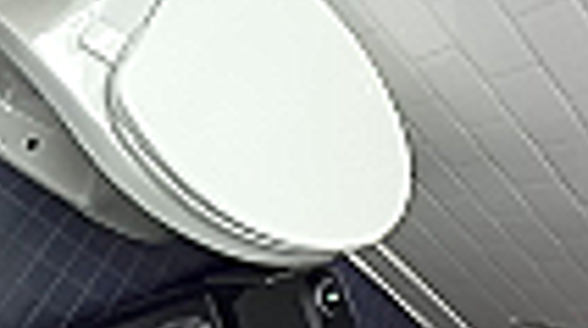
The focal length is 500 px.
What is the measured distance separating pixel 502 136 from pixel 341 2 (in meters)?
0.335

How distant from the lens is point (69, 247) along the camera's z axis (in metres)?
0.857

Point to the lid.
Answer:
(257, 102)

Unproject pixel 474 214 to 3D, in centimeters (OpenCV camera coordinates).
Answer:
(35.3, 9.7, 100.4)

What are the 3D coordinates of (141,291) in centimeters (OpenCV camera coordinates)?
(-28.4, 23.7, 91.9)

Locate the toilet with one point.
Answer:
(30, 41)

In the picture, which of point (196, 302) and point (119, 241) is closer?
point (196, 302)

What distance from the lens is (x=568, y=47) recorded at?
0.642m

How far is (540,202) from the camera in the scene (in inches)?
35.51

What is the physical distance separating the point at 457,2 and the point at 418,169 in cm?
37.5

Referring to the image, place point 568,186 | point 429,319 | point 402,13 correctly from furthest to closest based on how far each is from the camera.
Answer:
point 429,319
point 568,186
point 402,13

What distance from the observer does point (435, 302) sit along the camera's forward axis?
4.479ft

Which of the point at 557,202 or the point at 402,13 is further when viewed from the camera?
the point at 557,202

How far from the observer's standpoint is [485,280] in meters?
1.189

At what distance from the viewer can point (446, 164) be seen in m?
0.914

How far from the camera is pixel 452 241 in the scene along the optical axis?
1115 mm

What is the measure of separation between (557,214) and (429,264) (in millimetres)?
389

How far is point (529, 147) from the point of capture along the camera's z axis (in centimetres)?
80.7

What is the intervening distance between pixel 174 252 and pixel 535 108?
0.685m
